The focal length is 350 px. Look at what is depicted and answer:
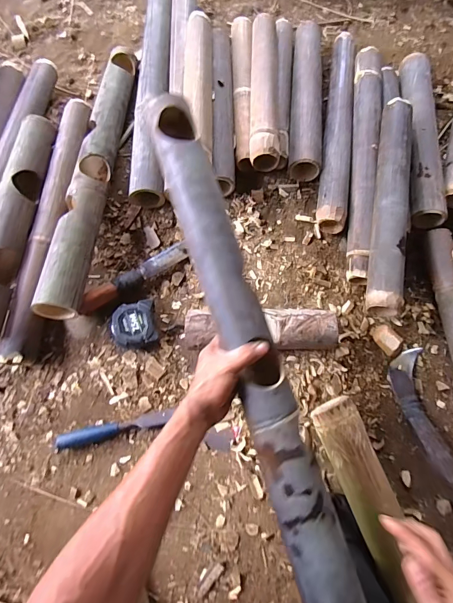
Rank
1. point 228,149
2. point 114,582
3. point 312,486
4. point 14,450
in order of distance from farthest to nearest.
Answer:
point 228,149
point 14,450
point 312,486
point 114,582

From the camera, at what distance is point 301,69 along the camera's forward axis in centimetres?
80.0

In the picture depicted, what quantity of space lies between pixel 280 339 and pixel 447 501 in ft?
1.213

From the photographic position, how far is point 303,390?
64.5 centimetres

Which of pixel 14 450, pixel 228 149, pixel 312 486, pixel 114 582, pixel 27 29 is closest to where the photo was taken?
pixel 114 582

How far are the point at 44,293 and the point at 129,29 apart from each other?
0.865 metres

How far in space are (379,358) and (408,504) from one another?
0.232m

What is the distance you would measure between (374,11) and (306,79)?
446 mm

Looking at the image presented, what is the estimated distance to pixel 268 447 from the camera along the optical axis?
0.451 m

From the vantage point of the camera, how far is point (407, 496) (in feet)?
1.935

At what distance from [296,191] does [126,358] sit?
1.626 ft

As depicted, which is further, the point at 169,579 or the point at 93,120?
the point at 93,120

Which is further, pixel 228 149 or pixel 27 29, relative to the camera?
pixel 27 29

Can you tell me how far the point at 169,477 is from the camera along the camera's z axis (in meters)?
0.399

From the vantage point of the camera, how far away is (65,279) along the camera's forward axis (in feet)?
2.079

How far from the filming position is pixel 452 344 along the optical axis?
0.626m

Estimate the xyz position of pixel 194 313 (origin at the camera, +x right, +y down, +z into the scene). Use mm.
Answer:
(-54, 18, 645)

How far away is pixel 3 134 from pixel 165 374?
0.654 m

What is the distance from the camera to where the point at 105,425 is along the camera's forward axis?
0.651 m

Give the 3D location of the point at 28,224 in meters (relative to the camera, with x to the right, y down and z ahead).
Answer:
(-0.391, -0.158, 0.726)

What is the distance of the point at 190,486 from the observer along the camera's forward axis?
2.061 ft

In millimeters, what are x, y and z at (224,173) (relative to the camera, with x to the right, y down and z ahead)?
(-1, -269, 715)
